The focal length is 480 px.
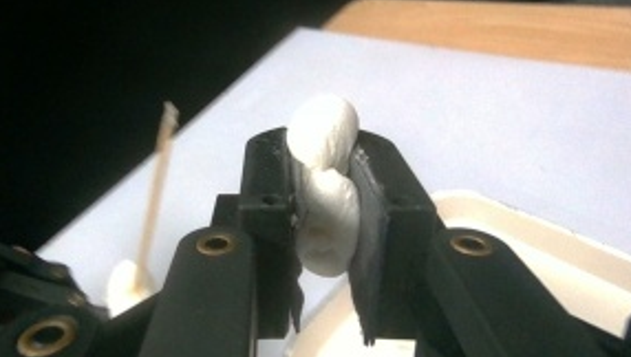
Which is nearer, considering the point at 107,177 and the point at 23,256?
the point at 23,256

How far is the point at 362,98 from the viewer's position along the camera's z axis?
1.389 ft

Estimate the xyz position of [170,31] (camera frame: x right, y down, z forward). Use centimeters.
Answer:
(-29.9, -30.4, 95.0)

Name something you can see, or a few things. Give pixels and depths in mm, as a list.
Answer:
- skewer (157, 179): 437 mm

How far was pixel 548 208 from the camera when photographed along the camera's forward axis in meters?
0.281

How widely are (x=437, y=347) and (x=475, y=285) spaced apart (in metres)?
0.017

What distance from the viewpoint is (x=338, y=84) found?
455mm

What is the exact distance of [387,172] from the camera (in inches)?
3.47

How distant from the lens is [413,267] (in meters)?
0.080

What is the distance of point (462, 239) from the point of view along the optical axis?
7.6 cm

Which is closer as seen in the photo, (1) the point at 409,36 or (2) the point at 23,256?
(2) the point at 23,256

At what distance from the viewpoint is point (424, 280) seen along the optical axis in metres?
0.079

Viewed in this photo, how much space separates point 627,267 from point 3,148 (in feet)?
3.059

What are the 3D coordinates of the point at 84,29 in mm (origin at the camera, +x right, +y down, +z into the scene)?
(-431, -278, 841)

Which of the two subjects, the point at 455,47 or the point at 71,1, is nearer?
the point at 455,47

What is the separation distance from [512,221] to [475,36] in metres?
0.244

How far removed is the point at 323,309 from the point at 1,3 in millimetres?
805

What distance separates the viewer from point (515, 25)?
0.437 meters
